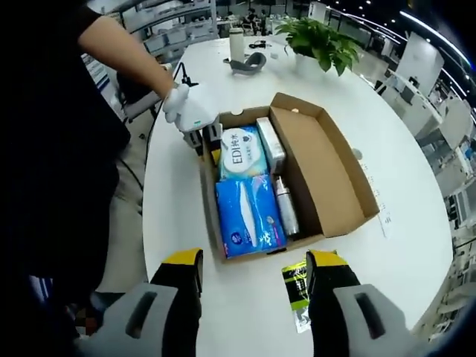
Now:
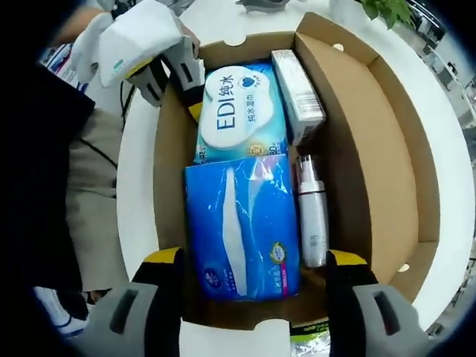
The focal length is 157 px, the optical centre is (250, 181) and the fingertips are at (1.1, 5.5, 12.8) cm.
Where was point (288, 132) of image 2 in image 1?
[267, 165]
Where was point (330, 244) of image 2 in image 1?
[298, 219]
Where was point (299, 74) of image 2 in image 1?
[271, 132]
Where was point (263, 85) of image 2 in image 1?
[254, 140]
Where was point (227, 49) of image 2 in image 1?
[232, 117]
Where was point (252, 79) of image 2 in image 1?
[247, 137]
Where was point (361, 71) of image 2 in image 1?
[310, 123]
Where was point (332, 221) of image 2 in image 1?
[296, 207]
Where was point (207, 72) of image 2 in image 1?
[223, 131]
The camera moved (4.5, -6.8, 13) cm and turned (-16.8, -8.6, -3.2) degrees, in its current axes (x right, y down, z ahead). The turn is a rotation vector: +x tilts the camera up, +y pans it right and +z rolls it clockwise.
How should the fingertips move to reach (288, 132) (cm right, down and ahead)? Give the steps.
Same point in image 1: (267, 165)
Lens distortion: too large to triangulate
Depth ~ 17.3 cm
Right of the camera ~ 4.3 cm
Down from the camera ~ -5.7 cm
Offset = (right, down, depth) - fingertips = (4.3, -5.7, 17.3) - (1.1, 5.5, 12.8) = (3.2, -11.2, 4.5) cm
If I closed now, would that point be between the fingertips? no
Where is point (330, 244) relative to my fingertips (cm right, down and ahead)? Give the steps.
Same point in image 1: (298, 219)
Lens distortion: too large to triangulate
Depth ~ 13.6 cm
Right of the camera ~ 8.1 cm
Down from the camera ~ 6.4 cm
Offset = (right, down, depth) - fingertips = (8.1, 6.4, 13.6) - (1.1, 5.5, 12.8) = (7.0, 0.9, 0.8) cm
If I closed now, would that point be between the fingertips? no
